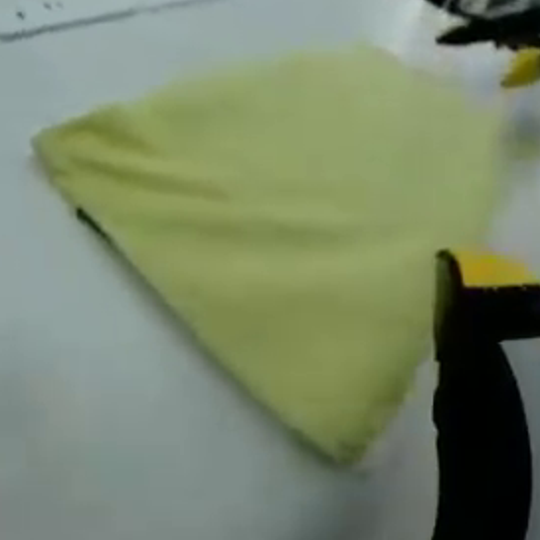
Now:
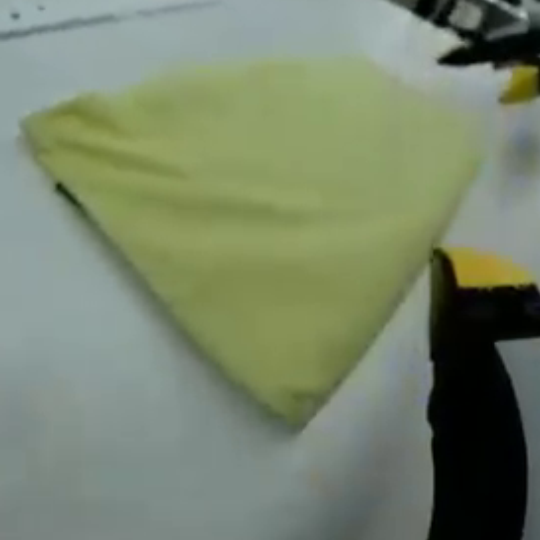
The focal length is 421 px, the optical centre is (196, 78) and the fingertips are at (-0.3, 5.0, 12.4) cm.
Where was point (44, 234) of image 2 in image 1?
[63, 260]
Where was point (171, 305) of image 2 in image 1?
[198, 331]
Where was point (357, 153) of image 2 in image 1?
[384, 156]
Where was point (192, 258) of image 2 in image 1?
[223, 284]
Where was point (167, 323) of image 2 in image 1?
[194, 350]
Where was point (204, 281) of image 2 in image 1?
[234, 306]
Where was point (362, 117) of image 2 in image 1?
[387, 116]
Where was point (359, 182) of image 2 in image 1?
[387, 188]
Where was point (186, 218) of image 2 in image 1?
[220, 244]
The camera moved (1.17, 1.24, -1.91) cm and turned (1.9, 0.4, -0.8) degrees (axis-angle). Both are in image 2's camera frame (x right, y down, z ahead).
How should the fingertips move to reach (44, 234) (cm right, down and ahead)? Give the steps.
Same point in image 1: (63, 260)
Lens distortion: too large to triangulate
Depth by eye: about 18.1 cm
Right of the camera: about -7.2 cm
Down from the camera: about 7.4 cm
From the fingertips = (right, down, depth) - fingertips = (-7.2, 7.4, 18.1) - (-0.3, 5.0, 12.4) = (-6.9, 2.4, 5.7) cm
Between the fingers? no
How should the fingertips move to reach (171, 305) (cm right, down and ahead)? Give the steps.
Same point in image 1: (198, 331)
Lens distortion: too large to triangulate
Depth by eye: about 15.7 cm
Right of the camera: about -1.1 cm
Down from the camera: about 9.4 cm
From the fingertips = (right, down, depth) - fingertips = (-1.1, 9.4, 15.7) - (-0.3, 5.0, 12.4) = (-0.8, 4.4, 3.3) cm
Between the fingers? no
